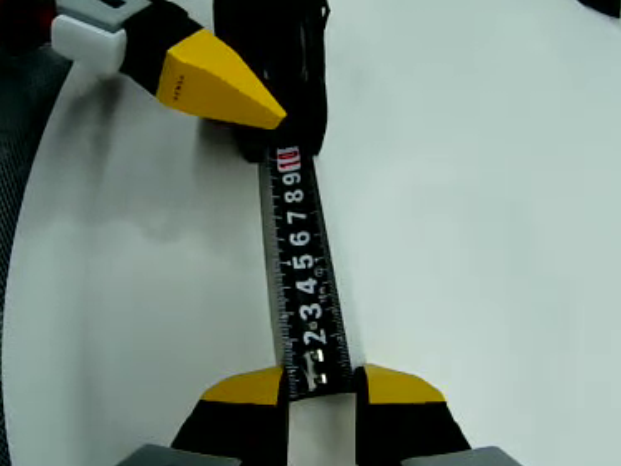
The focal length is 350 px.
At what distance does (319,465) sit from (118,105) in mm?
238

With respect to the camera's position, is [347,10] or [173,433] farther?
[347,10]

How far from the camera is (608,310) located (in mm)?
128

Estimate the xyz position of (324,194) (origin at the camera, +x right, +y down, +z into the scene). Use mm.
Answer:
(7, -18, 169)

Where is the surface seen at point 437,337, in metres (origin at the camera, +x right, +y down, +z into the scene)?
(0.052, 0.045, 0.137)

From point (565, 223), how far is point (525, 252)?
0.034 m

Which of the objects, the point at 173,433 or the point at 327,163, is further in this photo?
the point at 327,163

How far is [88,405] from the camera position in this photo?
131mm

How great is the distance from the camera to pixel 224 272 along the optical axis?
0.155 m

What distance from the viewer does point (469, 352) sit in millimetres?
133

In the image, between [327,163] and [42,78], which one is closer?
[327,163]

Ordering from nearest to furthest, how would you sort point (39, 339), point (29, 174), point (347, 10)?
point (39, 339)
point (29, 174)
point (347, 10)

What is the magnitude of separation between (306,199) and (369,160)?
0.046m

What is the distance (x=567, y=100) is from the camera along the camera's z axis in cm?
18.4

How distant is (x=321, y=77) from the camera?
14.7 cm

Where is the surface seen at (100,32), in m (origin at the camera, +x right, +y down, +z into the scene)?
(-0.080, -0.071, 0.098)

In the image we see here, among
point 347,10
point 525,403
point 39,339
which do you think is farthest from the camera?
point 347,10

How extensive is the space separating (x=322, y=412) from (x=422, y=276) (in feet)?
0.236

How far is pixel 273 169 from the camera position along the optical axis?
0.522ft

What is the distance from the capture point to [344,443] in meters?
0.124

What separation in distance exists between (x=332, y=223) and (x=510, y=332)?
0.097m

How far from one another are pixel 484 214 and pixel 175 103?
0.149 meters

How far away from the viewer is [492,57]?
20.3 centimetres
